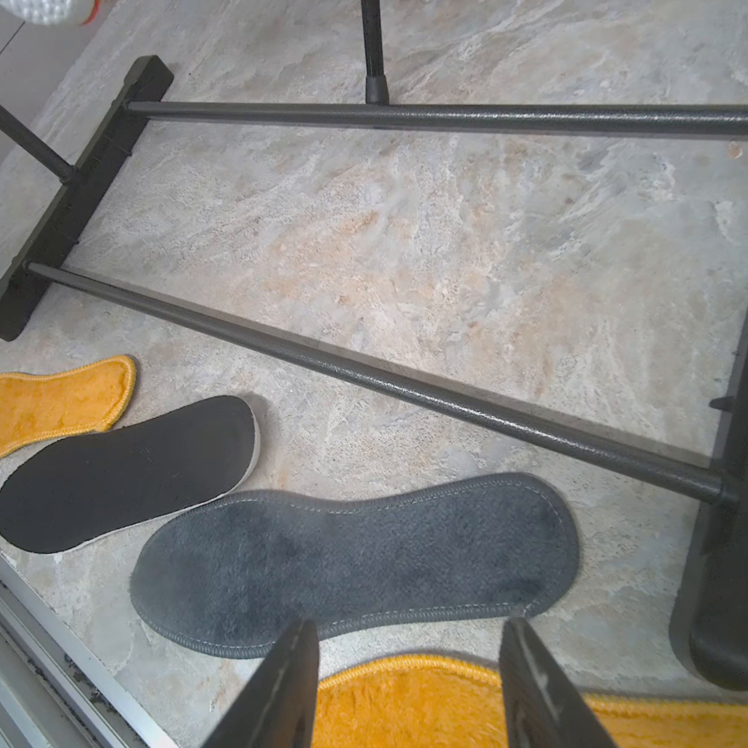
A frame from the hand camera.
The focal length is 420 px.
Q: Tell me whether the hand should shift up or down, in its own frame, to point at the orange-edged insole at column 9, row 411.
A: down
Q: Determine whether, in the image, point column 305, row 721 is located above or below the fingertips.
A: below
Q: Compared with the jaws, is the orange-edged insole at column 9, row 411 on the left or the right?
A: left
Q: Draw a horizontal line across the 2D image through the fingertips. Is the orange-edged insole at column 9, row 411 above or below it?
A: above
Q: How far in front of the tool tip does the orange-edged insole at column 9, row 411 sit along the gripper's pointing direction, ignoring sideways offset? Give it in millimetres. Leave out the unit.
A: 252
